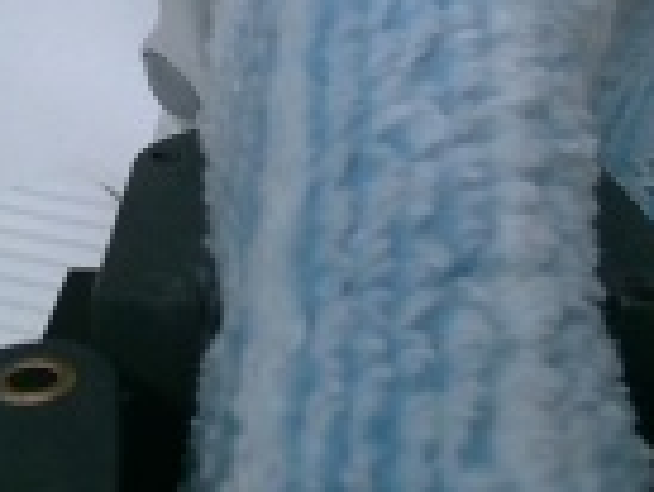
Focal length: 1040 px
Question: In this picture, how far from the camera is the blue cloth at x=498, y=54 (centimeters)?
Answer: 7.3 centimeters

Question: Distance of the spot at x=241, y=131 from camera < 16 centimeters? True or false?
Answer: true

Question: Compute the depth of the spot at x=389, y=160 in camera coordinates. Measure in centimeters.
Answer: 7.3 centimeters

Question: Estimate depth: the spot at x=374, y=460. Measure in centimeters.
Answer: 6.8 centimeters

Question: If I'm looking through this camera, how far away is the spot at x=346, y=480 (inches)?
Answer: 2.7 inches

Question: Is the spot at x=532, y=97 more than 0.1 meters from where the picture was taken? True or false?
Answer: false

